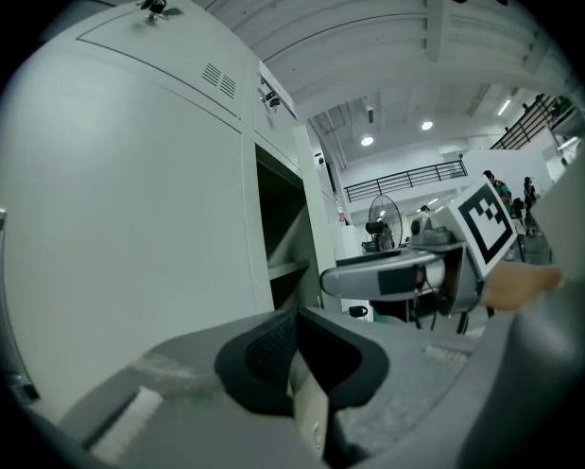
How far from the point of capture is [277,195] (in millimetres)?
477

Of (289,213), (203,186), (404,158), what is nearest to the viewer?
(203,186)

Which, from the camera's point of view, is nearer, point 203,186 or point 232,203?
point 203,186

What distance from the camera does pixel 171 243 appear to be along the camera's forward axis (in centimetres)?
8.7

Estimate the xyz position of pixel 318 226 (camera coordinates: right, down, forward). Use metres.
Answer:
(0.027, -0.008, 0.148)

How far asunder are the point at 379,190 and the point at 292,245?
235.85 inches

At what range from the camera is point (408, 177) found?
439.7 centimetres

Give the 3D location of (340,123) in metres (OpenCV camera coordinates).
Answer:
(1.558, -3.619, 3.821)

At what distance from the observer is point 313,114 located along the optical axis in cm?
130.9

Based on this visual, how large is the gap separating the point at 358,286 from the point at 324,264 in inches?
1.65

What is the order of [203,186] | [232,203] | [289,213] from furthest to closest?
[289,213]
[232,203]
[203,186]

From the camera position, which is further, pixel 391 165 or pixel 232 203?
pixel 391 165

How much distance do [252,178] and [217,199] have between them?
70mm

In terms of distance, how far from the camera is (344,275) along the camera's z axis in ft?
0.38

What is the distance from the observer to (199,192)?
0.372 feet

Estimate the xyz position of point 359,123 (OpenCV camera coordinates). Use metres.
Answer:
(2.210, -3.687, 3.761)

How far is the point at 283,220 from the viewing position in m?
0.48

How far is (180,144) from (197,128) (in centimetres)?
3.4

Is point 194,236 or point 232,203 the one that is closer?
point 194,236

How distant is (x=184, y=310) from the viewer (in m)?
0.08

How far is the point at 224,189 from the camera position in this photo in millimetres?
139

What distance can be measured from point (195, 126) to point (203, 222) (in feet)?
0.35
